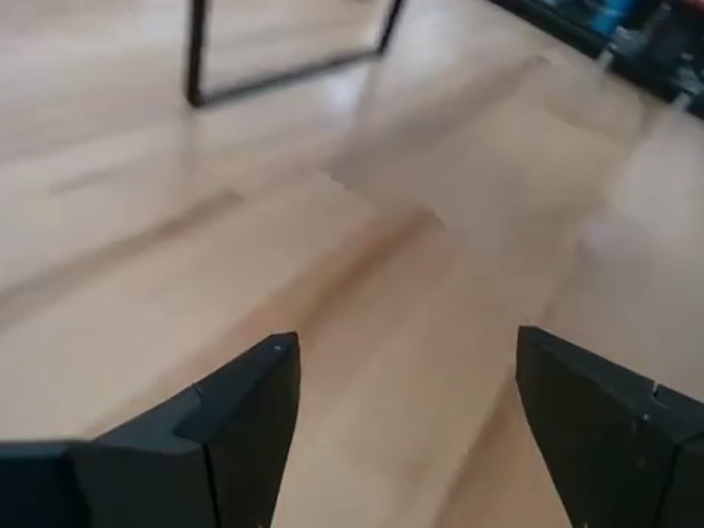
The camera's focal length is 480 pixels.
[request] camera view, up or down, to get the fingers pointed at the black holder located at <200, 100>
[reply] up
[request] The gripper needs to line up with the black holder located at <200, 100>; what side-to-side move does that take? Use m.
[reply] left by 0.105 m
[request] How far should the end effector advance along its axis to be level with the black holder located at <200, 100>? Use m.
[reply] 0.181 m
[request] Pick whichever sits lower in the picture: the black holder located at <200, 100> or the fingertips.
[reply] the fingertips
